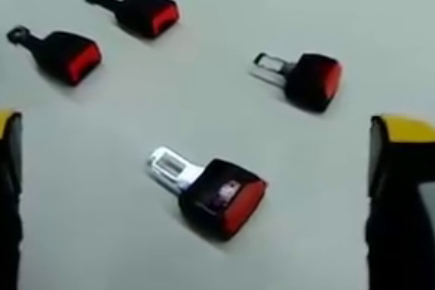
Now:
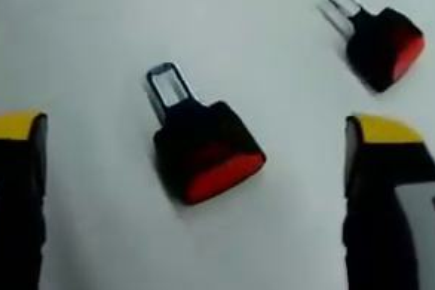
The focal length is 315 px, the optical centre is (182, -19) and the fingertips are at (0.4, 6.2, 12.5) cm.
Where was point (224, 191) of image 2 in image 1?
[247, 221]
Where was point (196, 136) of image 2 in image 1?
[210, 187]
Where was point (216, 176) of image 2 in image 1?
[238, 208]
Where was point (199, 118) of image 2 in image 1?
[204, 175]
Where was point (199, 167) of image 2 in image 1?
[223, 207]
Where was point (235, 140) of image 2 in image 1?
[240, 179]
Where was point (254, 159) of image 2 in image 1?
[260, 186]
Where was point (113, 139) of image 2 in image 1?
[143, 214]
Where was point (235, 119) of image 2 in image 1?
[232, 166]
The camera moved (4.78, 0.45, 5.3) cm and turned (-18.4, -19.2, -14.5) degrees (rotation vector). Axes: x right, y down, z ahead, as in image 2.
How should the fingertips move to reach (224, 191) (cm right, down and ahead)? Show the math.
Match in image 1: (247, 221)
Lens distortion: too large to triangulate
Estimated depth ≈ 14.6 cm
Right of the camera ≈ 2.4 cm
Down from the camera ≈ 11.6 cm
Offset = (right, down, depth) - fingertips = (2.4, 11.6, 14.6) - (0.4, 6.2, 12.5) = (2.0, 5.4, 2.1) cm
Between the fingers? no
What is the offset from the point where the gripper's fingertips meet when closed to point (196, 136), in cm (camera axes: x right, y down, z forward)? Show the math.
Match in image 1: (210, 187)
Lens distortion: too large to triangulate
Estimated depth ≈ 14.7 cm
Right of the camera ≈ 0.7 cm
Down from the camera ≈ 7.9 cm
Offset = (right, down, depth) - fingertips = (0.7, 7.9, 14.7) - (0.4, 6.2, 12.5) = (0.3, 1.7, 2.2) cm
Between the fingers? no
